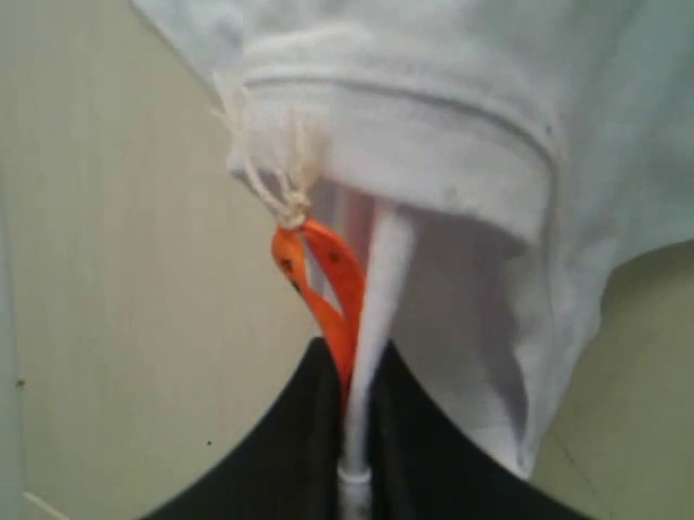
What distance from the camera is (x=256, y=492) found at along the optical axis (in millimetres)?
63

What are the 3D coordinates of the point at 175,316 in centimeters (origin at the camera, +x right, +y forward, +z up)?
(-11.8, 37.1, -5.6)

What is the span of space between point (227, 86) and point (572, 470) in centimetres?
27.3

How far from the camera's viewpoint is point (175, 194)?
343 millimetres

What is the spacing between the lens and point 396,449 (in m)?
0.07

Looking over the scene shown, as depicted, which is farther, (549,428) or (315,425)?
(549,428)

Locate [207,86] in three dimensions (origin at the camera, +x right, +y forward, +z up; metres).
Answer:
(-0.079, 0.307, 0.086)

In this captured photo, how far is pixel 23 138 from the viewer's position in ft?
1.28

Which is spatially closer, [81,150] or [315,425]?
[315,425]

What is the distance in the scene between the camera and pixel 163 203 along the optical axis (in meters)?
0.35

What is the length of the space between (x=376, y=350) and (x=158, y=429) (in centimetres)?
36.0

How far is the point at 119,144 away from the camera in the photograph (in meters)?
0.35

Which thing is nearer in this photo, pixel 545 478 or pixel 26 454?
pixel 545 478

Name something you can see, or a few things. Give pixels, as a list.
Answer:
- orange tag (325, 283)

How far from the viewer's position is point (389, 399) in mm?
88

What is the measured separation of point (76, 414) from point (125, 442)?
0.180 feet

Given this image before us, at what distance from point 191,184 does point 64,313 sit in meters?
0.18

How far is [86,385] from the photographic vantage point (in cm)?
43.3
